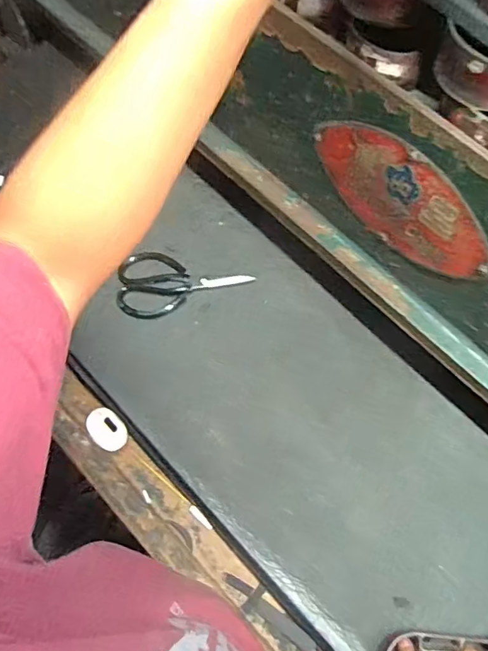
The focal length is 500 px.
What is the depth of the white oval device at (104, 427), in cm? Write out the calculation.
Endpoints: (89, 413), (123, 448)
Physical size ≈ 6.7 cm
Size in the image = √((123 − 89)² + (448 − 413)²) = 49 px
Distance = focal length × physical size / size in the image = 500 × 6.7 / 49 = 68.4 cm
